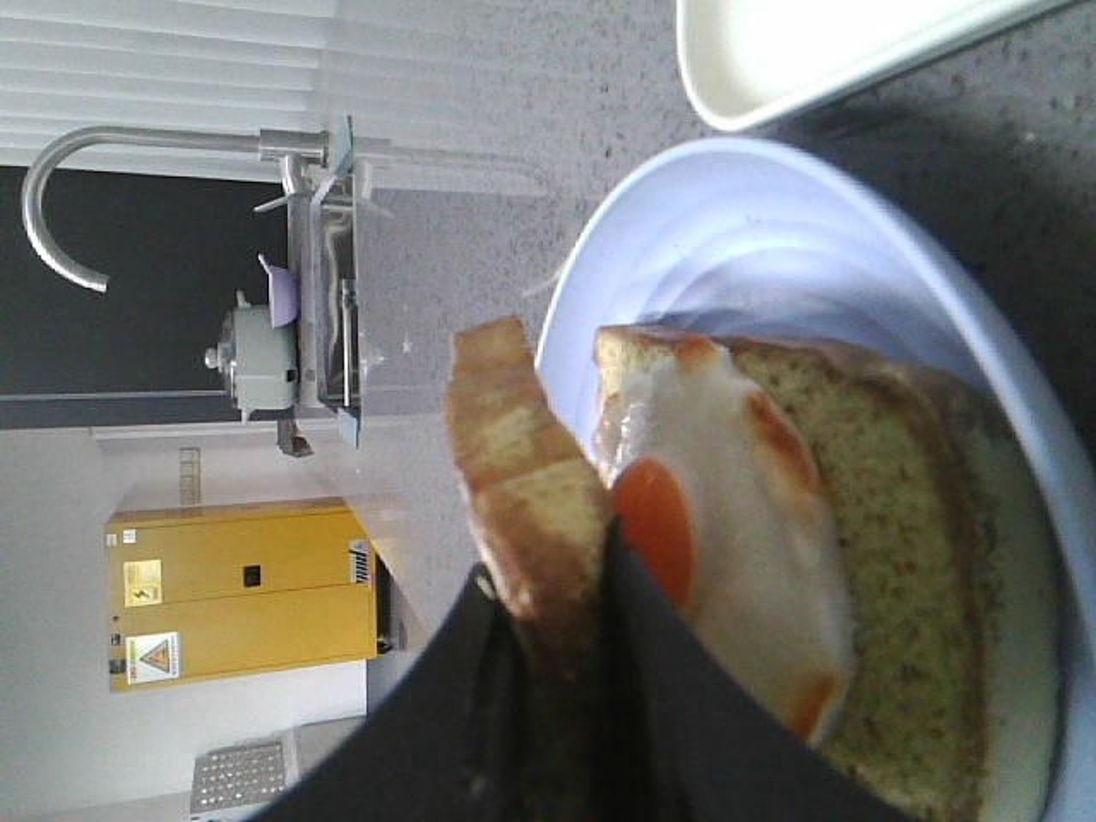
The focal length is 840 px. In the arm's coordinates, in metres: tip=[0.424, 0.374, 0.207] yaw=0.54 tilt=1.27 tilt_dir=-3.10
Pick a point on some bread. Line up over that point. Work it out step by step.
Bread: pixel (946, 723)
Where the gripper would land: (935, 596)
Error right in the image ≈ -0.002 m
Error up in the image ≈ -0.020 m
Image right, in the arm's axes = (cos(yaw), sin(yaw)) = (cos(0.54), sin(0.54)) = (0.858, 0.514)
Image up, in the arm's axes = (-sin(yaw), cos(yaw)) = (-0.514, 0.858)
Move = error right · image right + error up · image up = -0.002 · (0.858, 0.514) + (-0.020) · (-0.514, 0.858) = (0.009, -0.018) m
New position = tip + move = (0.424, 0.374) + (0.009, -0.018) = (0.433, 0.356) m
Length of the move = √(0.009² + (-0.018)²) = 0.02012 m
Lined up already (within 0.02 m)? 0.02012 ≥ 0.02, so no
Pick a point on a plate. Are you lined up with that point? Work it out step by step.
Plate: pixel (732, 235)
Where the gripper would land: (935, 596)
Error right in the image ≈ -0.072 m
Error up in the image ≈ 0.083 m
Image right, in the arm's axes = (cos(yaw), sin(yaw)) = (cos(0.54), sin(0.54)) = (0.858, 0.514)
Image up, in the arm's axes = (-sin(yaw), cos(yaw)) = (-0.514, 0.858)
Move = error right · image right + error up · image up = -0.072 · (0.858, 0.514) + 0.083 · (-0.514, 0.858) = (-0.104, 0.034) m
New position = tip + move = (0.424, 0.374) + (-0.104, 0.034) = (0.320, 0.408) m
Length of the move = √((-0.104)² + 0.034²) = 0.109 m
Lined up (within 0.02 m)? 0.109 ≥ 0.02, so no
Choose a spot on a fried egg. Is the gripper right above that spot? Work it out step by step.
Fried egg: pixel (709, 471)
Where the gripper would land: (935, 596)
Error right in the image ≈ -0.050 m
Error up in the image ≈ 0.021 m
Image right, in the arm's axes = (cos(yaw), sin(yaw)) = (cos(0.54), sin(0.54)) = (0.858, 0.514)
Image up, in the arm's axes = (-sin(yaw), cos(yaw)) = (-0.514, 0.858)
Move = error right · image right + error up · image up = -0.050 · (0.858, 0.514) + 0.021 · (-0.514, 0.858) = (-0.054, -0.008) m
New position = tip + move = (0.424, 0.374) + (-0.054, -0.008) = (0.370, 0.366) m
Length of the move = √((-0.054)² + (-0.008)²) = 0.055 m
Lined up (within 0.02 m)? 0.055 ≥ 0.02, so no
